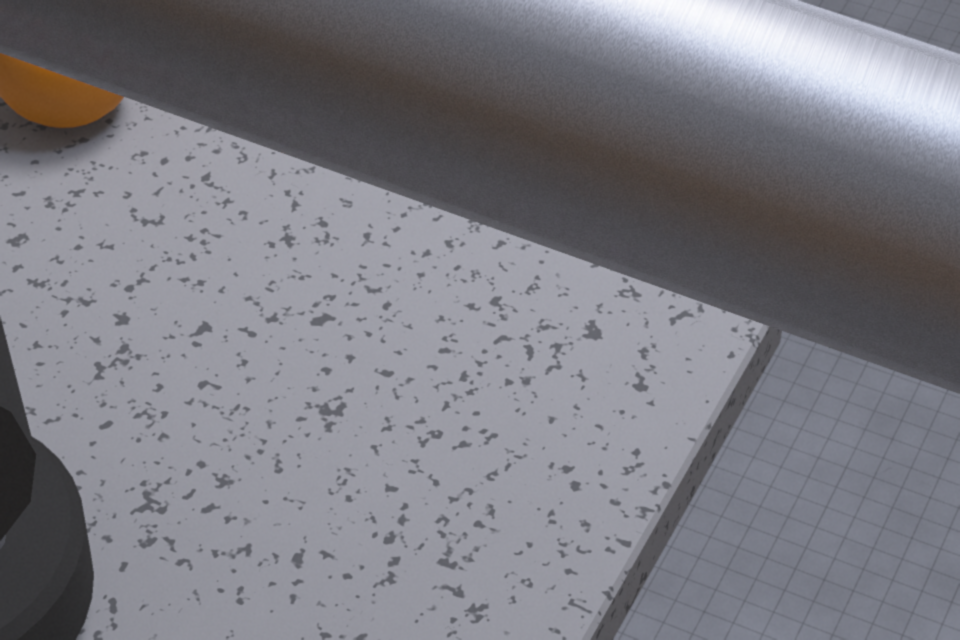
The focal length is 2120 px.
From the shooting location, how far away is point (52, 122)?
2.820 ft

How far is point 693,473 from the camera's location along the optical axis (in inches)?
29.98

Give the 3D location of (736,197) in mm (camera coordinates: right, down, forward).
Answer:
(51, -25, 425)

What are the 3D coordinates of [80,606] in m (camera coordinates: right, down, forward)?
(-0.128, 0.092, 0.683)

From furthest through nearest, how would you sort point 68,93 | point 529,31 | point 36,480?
point 68,93
point 36,480
point 529,31

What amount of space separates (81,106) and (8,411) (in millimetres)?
286

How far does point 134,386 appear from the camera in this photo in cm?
77.2

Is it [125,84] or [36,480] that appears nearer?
[125,84]

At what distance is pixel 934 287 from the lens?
1.384 ft

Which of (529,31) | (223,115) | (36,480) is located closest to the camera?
(529,31)

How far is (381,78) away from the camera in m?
0.436

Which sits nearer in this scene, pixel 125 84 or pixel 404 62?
pixel 404 62

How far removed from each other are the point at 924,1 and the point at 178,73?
175.7 cm

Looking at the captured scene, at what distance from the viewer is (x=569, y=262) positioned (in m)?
0.824

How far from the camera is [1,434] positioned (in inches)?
23.43

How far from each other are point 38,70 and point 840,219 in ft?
1.615

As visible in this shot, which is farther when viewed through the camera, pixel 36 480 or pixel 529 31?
pixel 36 480

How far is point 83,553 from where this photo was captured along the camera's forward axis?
680 mm

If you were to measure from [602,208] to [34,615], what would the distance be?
0.297 meters

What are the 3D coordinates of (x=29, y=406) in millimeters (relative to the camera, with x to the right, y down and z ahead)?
(-162, 31, 765)

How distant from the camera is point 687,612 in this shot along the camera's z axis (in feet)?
5.112

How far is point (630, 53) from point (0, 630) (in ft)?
1.050

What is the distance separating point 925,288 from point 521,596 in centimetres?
30.9
